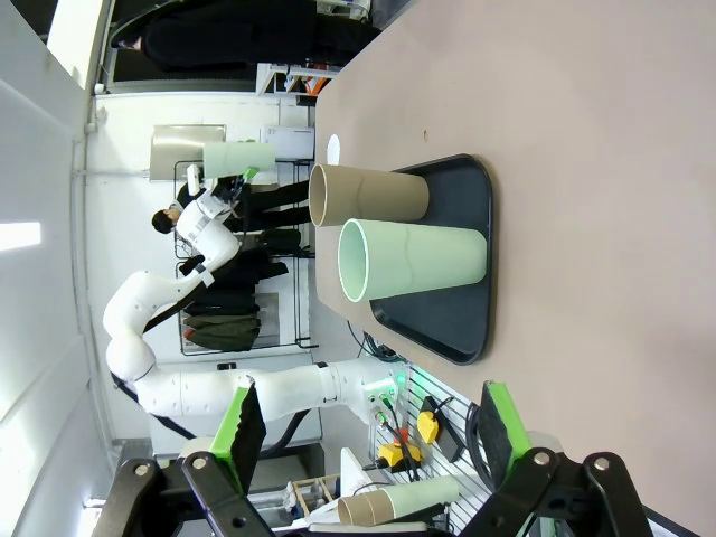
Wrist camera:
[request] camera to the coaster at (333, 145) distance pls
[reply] Depth: 94.7 cm.
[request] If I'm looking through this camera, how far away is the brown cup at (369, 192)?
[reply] About 52.4 cm.
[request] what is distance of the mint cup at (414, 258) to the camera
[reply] Looks like 40.7 cm.
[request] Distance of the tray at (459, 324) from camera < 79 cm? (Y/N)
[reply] Y
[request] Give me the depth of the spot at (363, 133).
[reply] That's 77.8 cm.
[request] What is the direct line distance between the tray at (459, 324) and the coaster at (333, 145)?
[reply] 60.7 cm
